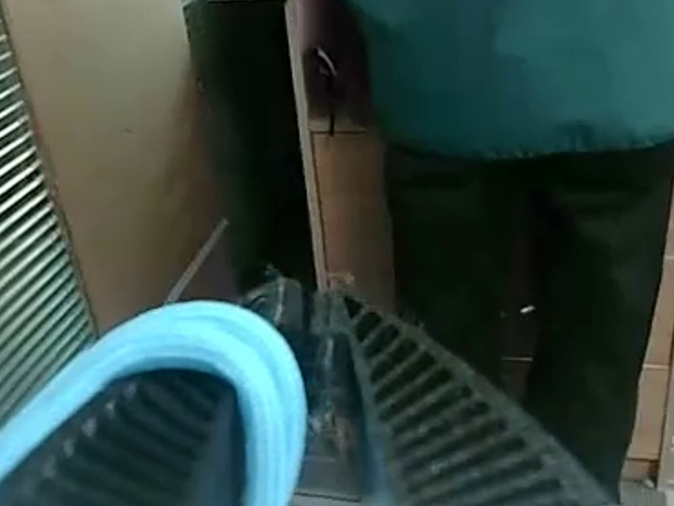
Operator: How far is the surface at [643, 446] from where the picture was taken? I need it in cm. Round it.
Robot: about 134 centimetres
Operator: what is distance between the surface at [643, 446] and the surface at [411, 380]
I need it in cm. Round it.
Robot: about 135 centimetres
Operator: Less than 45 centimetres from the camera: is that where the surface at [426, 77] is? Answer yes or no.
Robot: no
